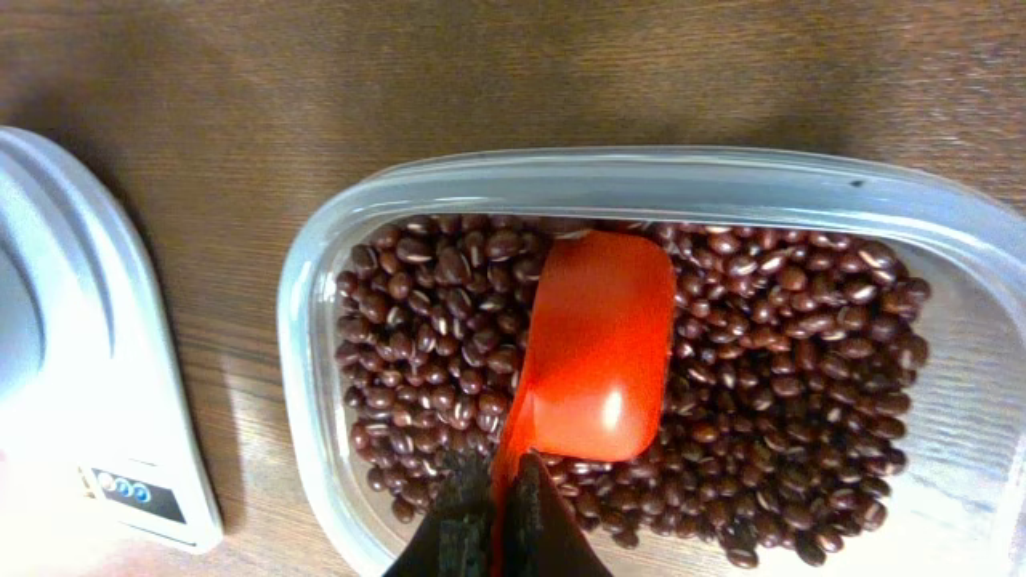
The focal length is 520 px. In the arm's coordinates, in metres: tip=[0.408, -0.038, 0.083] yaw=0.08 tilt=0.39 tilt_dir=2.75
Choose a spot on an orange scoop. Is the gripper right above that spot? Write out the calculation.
Orange scoop: pixel (593, 379)
Where the gripper would land: (601, 326)
Offset right in the picture: about 0.011 m
Offset up in the picture: about 0.012 m, ignoring height (the point only appears below the landing spot because of the viewpoint)
Picture right, in the arm's axes = (cos(yaw), sin(yaw)) = (cos(0.08), sin(0.08)) = (0.997, 0.080)
Picture up, in the arm's axes = (-sin(yaw), cos(yaw)) = (-0.080, 0.997)
Move = offset right * picture right + offset up * picture up = 0.011 * (0.997, 0.080) + 0.012 * (-0.080, 0.997) = (0.010, 0.013) m
Target = tip + move = (0.408, -0.038) + (0.010, 0.013) = (0.418, -0.025) m
Distance to move = sqrt(0.010^2 + 0.013^2) = 0.016 m
Lined up (within 0.02 m)? 0.016 < 0.02, so yes
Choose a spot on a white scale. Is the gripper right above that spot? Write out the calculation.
White scale: pixel (93, 409)
Where the gripper would land: (601, 326)
Offset right in the picture: about -0.244 m
Offset up in the picture: about -0.066 m
Picture right, in the arm's axes = (cos(yaw), sin(yaw)) = (cos(0.08), sin(0.08)) = (0.997, 0.080)
Picture up, in the arm's axes = (-sin(yaw), cos(yaw)) = (-0.080, 0.997)
Move = offset right * picture right + offset up * picture up = -0.244 * (0.997, 0.080) + (-0.066) * (-0.080, 0.997) = (-0.238, -0.085) m
Target = tip + move = (0.408, -0.038) + (-0.238, -0.085) = (0.170, -0.123) m
Distance to move = sqrt((-0.238)^2 + (-0.085)^2) = 0.253 m
Lined up (within 0.02 m)? 0.253 >= 0.02, so no
